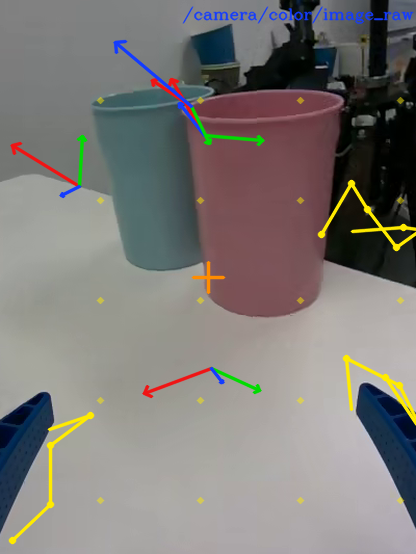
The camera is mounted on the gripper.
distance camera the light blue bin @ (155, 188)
52.0 cm
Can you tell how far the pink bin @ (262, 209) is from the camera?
40.5 cm
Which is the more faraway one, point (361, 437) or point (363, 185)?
point (363, 185)
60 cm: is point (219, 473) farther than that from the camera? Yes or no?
no
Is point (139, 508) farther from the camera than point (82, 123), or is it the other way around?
point (82, 123)
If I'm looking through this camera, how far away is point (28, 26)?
141.6 cm
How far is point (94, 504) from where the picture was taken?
29.9 cm
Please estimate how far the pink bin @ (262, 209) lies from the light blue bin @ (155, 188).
17.3 cm
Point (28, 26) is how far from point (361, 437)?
165.9 cm
